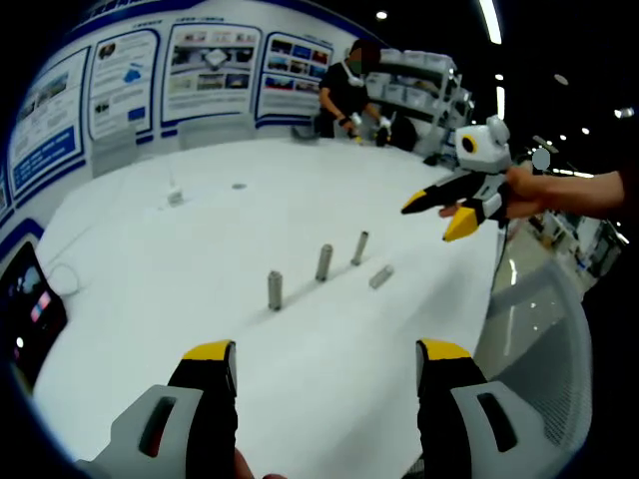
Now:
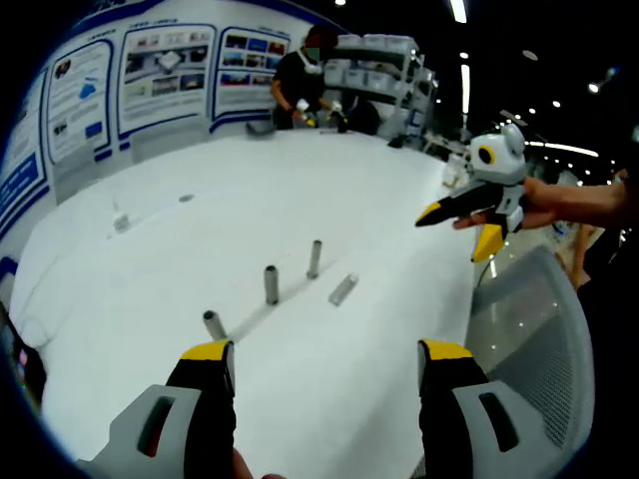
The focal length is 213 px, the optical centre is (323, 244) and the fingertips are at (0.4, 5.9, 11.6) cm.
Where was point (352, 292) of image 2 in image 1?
[388, 281]
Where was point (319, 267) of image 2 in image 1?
[361, 257]
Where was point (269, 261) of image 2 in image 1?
[324, 241]
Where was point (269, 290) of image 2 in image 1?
[320, 267]
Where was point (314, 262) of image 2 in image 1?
[359, 251]
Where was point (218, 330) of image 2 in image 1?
[276, 294]
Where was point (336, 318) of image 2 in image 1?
[375, 299]
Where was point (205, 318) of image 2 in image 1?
[268, 280]
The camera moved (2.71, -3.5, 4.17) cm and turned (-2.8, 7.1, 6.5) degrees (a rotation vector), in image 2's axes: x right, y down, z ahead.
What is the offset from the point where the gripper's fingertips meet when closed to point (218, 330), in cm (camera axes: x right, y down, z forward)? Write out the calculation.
Same point in image 1: (276, 294)
Lens distortion: too large to triangulate
Depth ≈ 16.6 cm
Right of the camera ≈ -9.6 cm
Down from the camera ≈ 7.9 cm
From the fingertips = (right, down, depth) - fingertips = (-9.6, 7.9, 16.6) - (0.4, 5.9, 11.6) = (-10.0, 2.0, 5.0) cm
Between the fingers? no
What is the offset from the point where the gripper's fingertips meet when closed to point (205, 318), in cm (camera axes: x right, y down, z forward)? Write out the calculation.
Same point in image 1: (268, 280)
Lens distortion: too large to triangulate
Depth ≈ 15.2 cm
Right of the camera ≈ -10.0 cm
Down from the camera ≈ 6.3 cm
From the fingertips = (right, down, depth) - fingertips = (-10.0, 6.3, 15.2) - (0.4, 5.9, 11.6) = (-10.4, 0.4, 3.6) cm
Between the fingers? no
